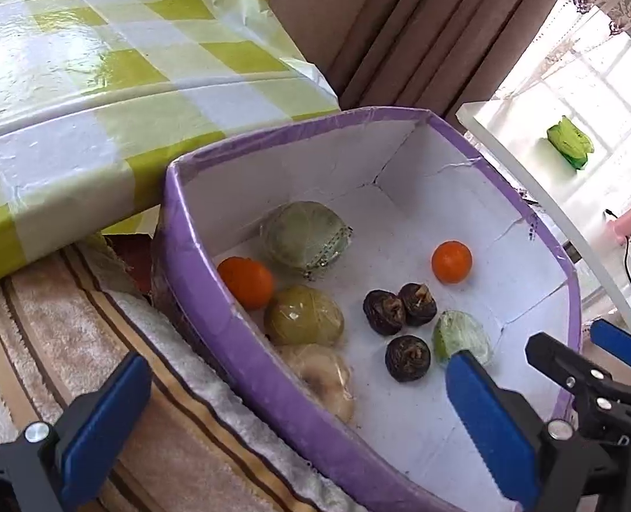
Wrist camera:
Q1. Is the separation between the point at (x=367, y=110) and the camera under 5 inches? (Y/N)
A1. N.

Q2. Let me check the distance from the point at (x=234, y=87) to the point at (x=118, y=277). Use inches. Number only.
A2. 5.6

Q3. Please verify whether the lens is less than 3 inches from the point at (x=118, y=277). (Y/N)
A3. N.

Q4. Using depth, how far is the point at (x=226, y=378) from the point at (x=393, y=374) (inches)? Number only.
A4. 6.6

